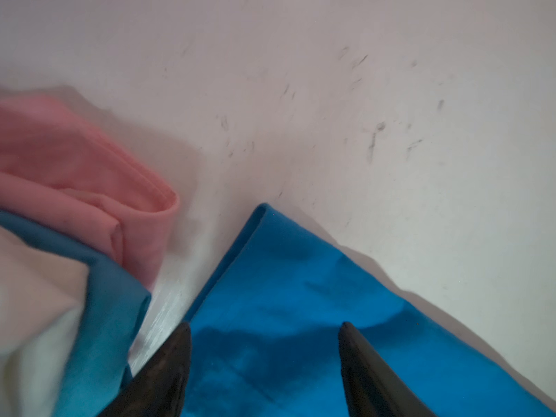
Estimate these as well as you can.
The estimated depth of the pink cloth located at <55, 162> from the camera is 9.7 cm.
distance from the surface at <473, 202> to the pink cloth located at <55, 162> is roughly 23.7 cm
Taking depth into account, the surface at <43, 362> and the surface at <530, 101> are 27.9 cm apart.
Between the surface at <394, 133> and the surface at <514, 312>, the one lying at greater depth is the surface at <514, 312>.
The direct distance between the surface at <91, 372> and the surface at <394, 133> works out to 18.0 cm.
